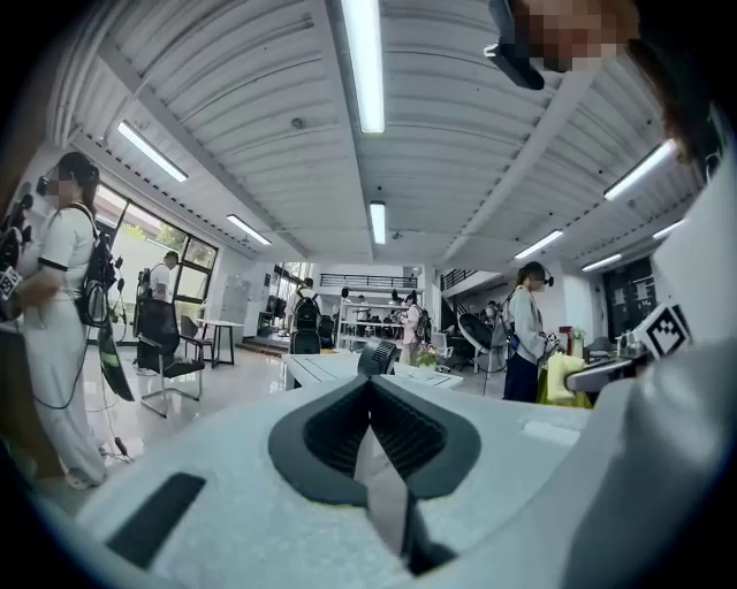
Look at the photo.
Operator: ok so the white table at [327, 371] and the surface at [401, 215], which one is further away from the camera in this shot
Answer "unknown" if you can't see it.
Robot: surface at [401, 215]
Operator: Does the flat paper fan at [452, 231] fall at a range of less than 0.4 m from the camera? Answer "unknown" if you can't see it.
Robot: unknown
